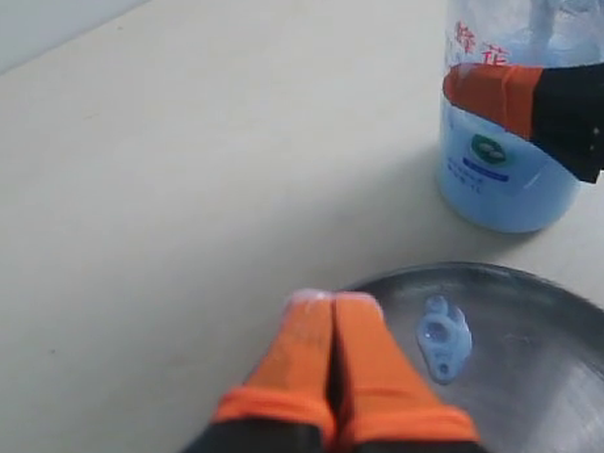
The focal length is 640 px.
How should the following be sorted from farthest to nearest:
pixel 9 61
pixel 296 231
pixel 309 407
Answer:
pixel 9 61 > pixel 296 231 > pixel 309 407

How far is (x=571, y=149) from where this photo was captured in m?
0.233

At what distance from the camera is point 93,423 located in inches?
14.82

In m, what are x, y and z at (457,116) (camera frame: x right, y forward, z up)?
(0.076, 0.308, 0.054)

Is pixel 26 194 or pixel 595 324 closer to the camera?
pixel 595 324

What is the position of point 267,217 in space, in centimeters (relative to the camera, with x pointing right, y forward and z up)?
(-2.2, 41.9, 0.6)

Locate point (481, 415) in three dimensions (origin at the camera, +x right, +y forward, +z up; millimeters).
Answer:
(94, 347, -99)

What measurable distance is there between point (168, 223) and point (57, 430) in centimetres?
13.3

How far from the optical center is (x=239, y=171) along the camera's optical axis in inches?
17.18

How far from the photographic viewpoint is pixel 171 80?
48.0cm

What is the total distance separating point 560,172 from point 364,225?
12.7 centimetres

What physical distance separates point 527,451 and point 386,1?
327 mm

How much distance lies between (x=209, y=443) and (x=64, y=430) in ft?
1.111

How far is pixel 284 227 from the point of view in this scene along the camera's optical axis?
16.26 inches

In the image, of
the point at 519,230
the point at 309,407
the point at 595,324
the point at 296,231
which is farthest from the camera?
the point at 296,231

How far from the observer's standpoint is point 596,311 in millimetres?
349

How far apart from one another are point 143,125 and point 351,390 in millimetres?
405

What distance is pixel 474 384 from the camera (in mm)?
354

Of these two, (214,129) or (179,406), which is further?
(214,129)

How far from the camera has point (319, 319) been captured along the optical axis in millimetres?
106

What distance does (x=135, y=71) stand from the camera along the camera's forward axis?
488mm

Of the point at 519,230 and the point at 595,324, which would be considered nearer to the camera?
the point at 595,324

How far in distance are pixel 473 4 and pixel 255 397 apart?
0.676 feet
